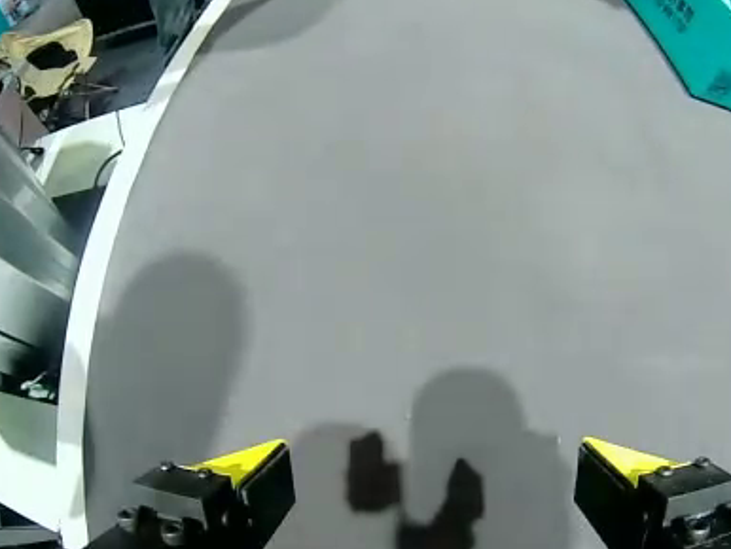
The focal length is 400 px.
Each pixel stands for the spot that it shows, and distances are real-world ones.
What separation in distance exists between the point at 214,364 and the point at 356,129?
0.220 m

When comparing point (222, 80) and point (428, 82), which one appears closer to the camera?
point (428, 82)

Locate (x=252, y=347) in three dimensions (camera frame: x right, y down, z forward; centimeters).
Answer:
(-7.7, 4.8, 26.3)

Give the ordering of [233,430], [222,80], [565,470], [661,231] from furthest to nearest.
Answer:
[222,80], [661,231], [233,430], [565,470]

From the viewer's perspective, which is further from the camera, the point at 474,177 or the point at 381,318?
the point at 474,177

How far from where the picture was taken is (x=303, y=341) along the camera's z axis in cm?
26.1

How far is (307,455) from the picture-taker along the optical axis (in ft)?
0.758

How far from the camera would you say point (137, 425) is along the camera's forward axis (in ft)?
0.809

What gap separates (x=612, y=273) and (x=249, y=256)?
274 mm

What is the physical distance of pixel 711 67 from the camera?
0.301 metres

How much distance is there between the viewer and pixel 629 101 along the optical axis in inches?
13.39

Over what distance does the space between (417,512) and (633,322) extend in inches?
8.00

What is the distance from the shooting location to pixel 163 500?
2.64 inches

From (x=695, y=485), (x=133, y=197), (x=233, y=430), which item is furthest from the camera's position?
(x=133, y=197)

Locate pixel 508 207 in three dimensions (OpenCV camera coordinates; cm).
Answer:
(10.8, -5.3, 29.0)

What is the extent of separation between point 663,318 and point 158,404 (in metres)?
0.383

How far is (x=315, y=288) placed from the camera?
276 millimetres

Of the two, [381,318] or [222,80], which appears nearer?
[381,318]

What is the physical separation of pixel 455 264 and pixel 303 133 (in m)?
0.177

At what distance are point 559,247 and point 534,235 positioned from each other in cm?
2.1

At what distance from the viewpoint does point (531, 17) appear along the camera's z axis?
40.8cm

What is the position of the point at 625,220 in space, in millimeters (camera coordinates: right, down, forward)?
(212, -49, 279)

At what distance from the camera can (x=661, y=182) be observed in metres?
0.293
